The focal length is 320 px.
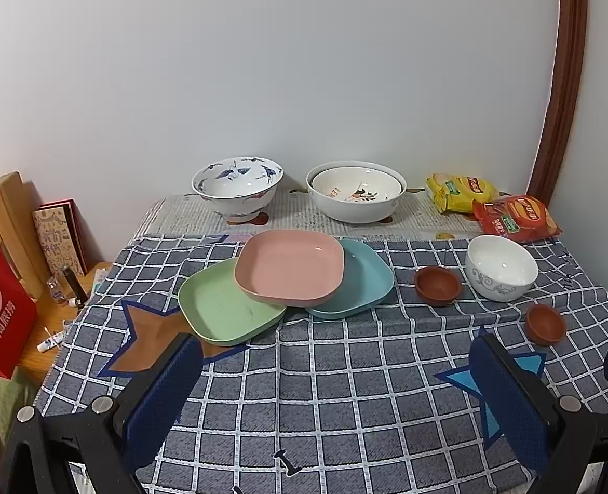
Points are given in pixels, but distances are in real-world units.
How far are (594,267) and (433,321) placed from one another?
54.1cm

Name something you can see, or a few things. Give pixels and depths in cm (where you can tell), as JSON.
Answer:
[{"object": "white bowl", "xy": [500, 267], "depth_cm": 45.2}, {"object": "blue-patterned bowl", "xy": [238, 188]}, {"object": "pink plate", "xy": [289, 267], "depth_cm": 45.5}, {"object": "green plate", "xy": [225, 307], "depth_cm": 43.4}, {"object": "teal plate", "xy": [360, 281], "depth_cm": 47.1}, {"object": "checked tablecloth", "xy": [342, 403], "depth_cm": 31.7}]

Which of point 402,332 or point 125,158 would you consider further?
point 125,158

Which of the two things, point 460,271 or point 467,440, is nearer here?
point 467,440

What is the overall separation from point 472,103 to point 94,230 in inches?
40.64

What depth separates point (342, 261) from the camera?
42.3 centimetres

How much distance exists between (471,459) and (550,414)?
27.9cm

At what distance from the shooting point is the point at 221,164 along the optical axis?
2.158 feet

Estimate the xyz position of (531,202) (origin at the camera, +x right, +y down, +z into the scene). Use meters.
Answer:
(0.468, -0.092, 0.534)

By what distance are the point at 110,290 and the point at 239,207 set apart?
26.9 cm

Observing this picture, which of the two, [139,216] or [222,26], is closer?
[222,26]

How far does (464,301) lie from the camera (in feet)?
1.41

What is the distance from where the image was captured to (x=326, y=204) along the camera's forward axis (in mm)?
560

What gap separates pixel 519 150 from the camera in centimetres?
66.8

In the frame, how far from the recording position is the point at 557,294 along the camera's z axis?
391 mm

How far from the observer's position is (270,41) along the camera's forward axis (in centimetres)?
54.1

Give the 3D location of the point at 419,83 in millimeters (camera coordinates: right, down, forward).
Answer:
(241, -352, 589)

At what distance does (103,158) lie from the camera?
0.66 metres
